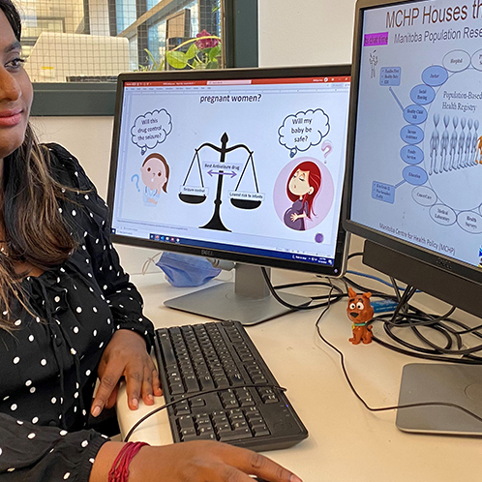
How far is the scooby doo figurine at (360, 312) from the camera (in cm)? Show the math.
Edge pixels: (352, 288), (352, 344)
Actual span ≈ 9.3 cm
Apparent span = 344 - 288 = 56 px
Focal length ≈ 670 px
Distance from the camera = focal length · actual span / apparent span = 670 · 9.3 / 56 = 111.3 cm
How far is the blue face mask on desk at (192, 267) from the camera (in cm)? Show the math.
Edge pixels: (156, 262), (220, 272)
Actual span ≈ 14.5 cm
Apparent span = √((220 - 156)² + (272 - 262)²) = 65 px
Distance from the camera = focal length · actual span / apparent span = 670 · 14.5 / 65 = 149.5 cm
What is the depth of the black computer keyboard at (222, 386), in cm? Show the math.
Edge pixels: (170, 429), (306, 429)
Actual span ≈ 18.4 cm
Apparent span = 306 - 170 = 136 px
Distance from the camera = focal length · actual span / apparent span = 670 · 18.4 / 136 = 90.6 cm
